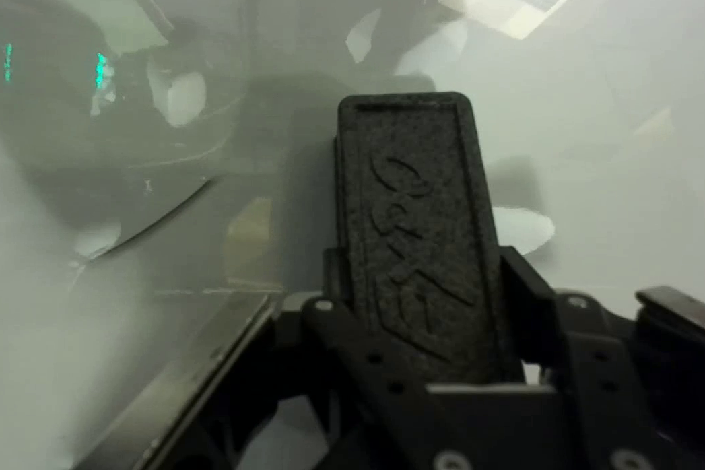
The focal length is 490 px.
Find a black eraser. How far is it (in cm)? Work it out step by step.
Location: (411, 186)
Edges: (346, 254), (494, 228)
Span in pixels = √((494 − 346)² + (254 − 228)²) = 150 px
True span ≈ 4.5 cm
Distance = focal length × true span ÷ span in pixels = 490 × 4.5 ÷ 150 = 14.7 cm
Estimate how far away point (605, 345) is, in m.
0.099
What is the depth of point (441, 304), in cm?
14.1
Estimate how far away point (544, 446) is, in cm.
8.2
